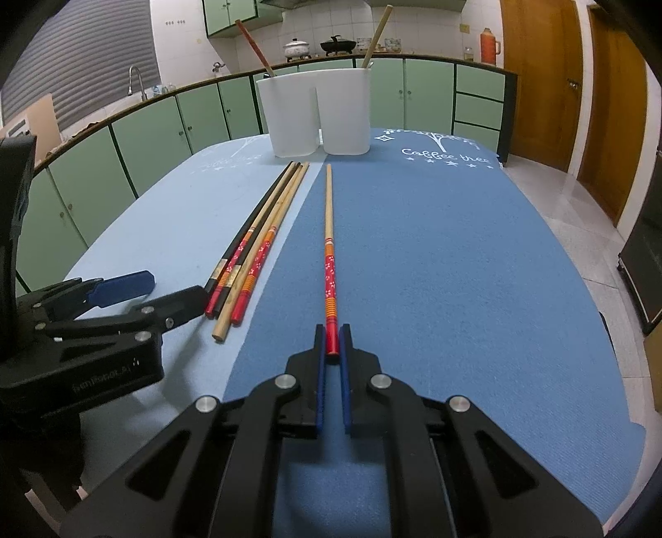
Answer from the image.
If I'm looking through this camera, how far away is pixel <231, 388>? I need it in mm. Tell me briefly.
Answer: Around 111 mm.
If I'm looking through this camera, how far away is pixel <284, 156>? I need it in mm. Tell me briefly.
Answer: Around 338 mm.
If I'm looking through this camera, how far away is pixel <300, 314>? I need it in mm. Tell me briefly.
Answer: Around 142 mm.
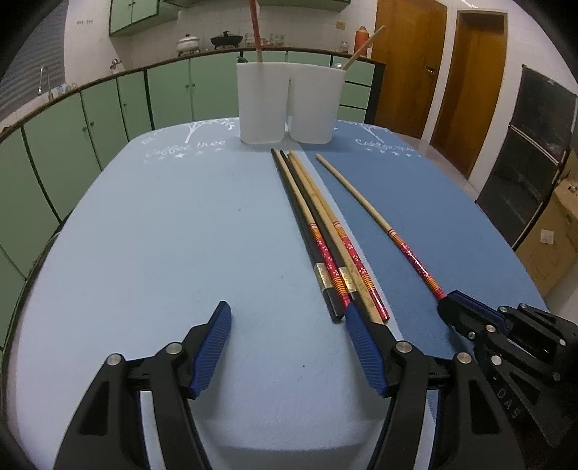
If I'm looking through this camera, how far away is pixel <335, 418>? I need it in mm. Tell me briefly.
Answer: Around 86 mm.
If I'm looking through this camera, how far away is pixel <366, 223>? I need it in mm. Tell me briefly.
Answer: Around 189 mm.
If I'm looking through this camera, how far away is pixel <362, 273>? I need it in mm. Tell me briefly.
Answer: Around 146 mm.
